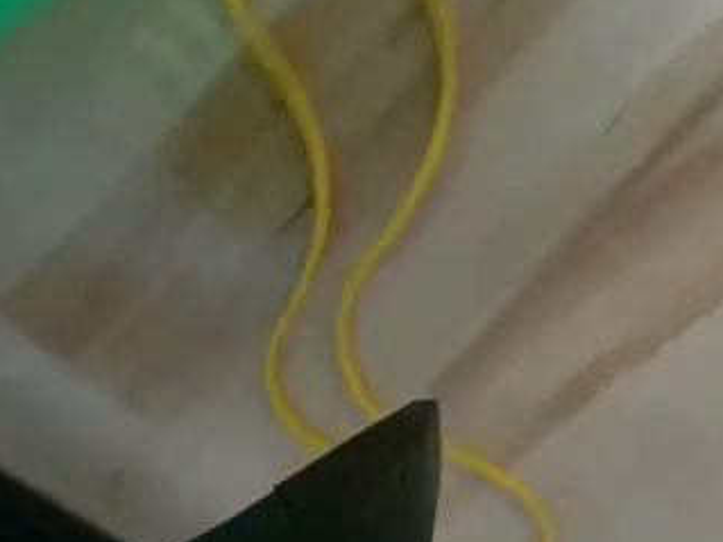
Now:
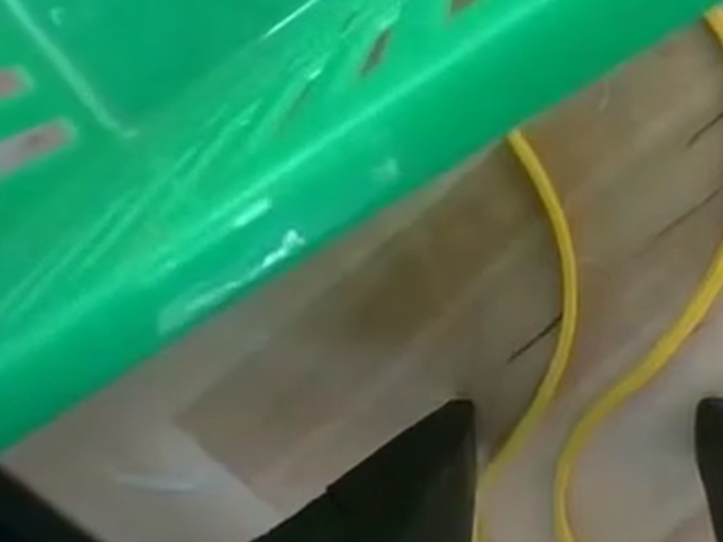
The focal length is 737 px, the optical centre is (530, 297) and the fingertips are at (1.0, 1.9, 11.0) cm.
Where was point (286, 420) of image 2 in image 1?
[98, 301]
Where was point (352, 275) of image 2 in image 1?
[136, 168]
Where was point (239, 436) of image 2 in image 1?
[58, 320]
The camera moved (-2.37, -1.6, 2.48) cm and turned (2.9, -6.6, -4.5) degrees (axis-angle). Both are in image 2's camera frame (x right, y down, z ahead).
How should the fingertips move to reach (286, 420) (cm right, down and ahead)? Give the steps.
In image 1: (98, 301)
Lens distortion: small
Without the rotation = (98, 301) rotated by (-2.9, 6.6, 4.5) degrees = (205, 308)
Disparity in y = 308 - 420 = -112 px
Pixels from centre = 308 - 297 = 11 px
Depth = (focal length · move down - pixels from centre · move ahead) / disparity = (737 · (-1.6) - 11 · 2.48) / (-112) = (-1179.2 - 27.28) / (-112) = -1206.48 / (-112) = 10.8 cm
Right of the camera = (x - centre x) · depth / focal length = (286 - 530) · 10.8 / 737 = -3.6 cm
Down from the camera = (y - centre y) · depth / focal length = (420 - 297) · 10.8 / 737 = 1.8 cm
From the fingertips = (right, down, depth) - fingertips = (-3.6, 1.8, 10.8) - (1.0, 1.9, 11.0) = (-4.6, -0.1, -0.2) cm
Between the fingers? maybe
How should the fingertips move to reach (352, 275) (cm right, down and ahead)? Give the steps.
In image 1: (136, 168)
Lens distortion: small
Without the rotation = (136, 168) rotated by (-2.9, 6.6, 4.5) degrees = (251, 186)
Disparity in x = 251 - 352 = -101 px
Pixels from centre = 251 - 530 = -279 px
Depth = (focal length · move right - pixels from centre · move ahead) / disparity = (737 · (-2.37) - (-279) · 2.48) / (-101) = (-1746.69 - (-691.92)) / (-101) = -1054.77 / (-101) = 10.4 cm
Right of the camera = (x - centre x) · depth / focal length = (352 - 530) · 10.4 / 737 = -2.5 cm
Down from the camera = (y - centre y) · depth / focal length = (275 - 297) · 10.4 / 737 = -0.3 cm
From the fingertips = (right, down, depth) - fingertips = (-2.5, -0.3, 10.4) - (1.0, 1.9, 11.0) = (-3.5, -2.2, -0.6) cm
Between the fingers? no
